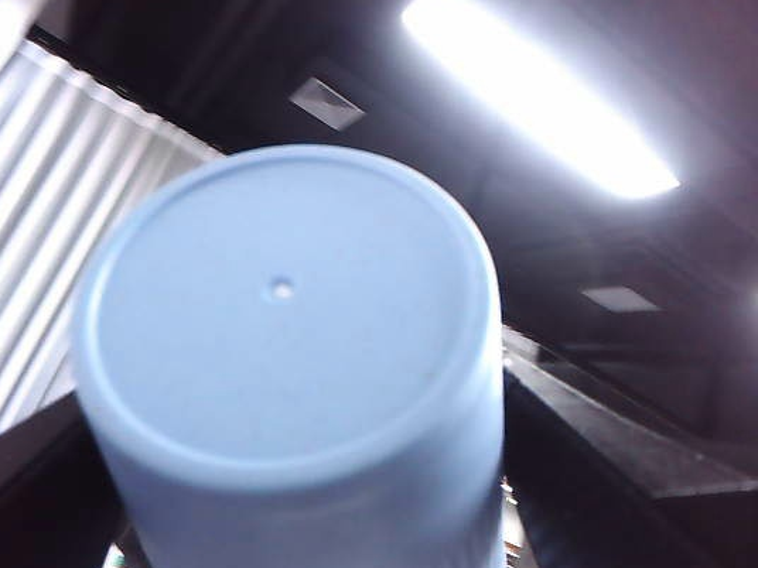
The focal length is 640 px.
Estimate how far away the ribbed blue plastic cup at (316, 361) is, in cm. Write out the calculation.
Physical size ≈ 5.5 cm
Endpoints: (75, 361), (499, 361)
Size in the image = 499 - 75 = 424 px
Depth = focal length · physical size / size in the image = 640 · 5.5 / 424 = 8.3 cm
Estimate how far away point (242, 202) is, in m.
0.097
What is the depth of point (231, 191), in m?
0.099
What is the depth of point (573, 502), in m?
0.098
